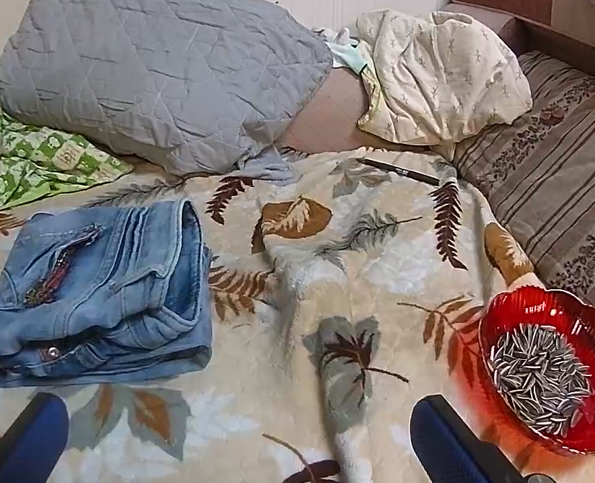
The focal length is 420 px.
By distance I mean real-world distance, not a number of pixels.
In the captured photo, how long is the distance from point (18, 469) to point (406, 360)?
345 millimetres

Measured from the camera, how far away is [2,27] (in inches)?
29.10

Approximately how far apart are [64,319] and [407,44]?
0.784 meters

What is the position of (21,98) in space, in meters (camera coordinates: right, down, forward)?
(-0.468, -0.263, 0.572)

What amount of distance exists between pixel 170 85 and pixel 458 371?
1.815 feet

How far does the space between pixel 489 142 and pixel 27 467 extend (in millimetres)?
783

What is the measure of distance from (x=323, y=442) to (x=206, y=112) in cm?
48.8

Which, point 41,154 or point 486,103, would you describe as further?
point 486,103

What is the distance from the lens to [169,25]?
2.013 ft

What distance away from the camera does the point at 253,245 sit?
49.9cm

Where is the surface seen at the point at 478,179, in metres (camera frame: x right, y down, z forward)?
(0.321, -0.111, 0.677)

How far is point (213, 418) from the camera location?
291 mm

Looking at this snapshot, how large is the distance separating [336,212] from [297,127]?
25.2cm

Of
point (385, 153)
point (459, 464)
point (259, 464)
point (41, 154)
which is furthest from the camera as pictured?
point (385, 153)

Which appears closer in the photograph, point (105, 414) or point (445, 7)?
point (105, 414)

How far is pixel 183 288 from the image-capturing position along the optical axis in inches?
12.94

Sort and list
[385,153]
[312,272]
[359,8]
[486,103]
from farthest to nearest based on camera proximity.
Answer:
1. [359,8]
2. [385,153]
3. [486,103]
4. [312,272]

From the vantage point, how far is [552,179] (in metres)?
0.532

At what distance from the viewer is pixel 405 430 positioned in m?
0.298

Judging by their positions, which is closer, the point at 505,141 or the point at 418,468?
the point at 418,468

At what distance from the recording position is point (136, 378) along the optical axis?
31.2 cm

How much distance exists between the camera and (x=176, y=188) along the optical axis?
0.607m

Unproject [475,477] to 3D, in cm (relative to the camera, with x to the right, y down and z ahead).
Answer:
(4.1, 5.0, 7.4)
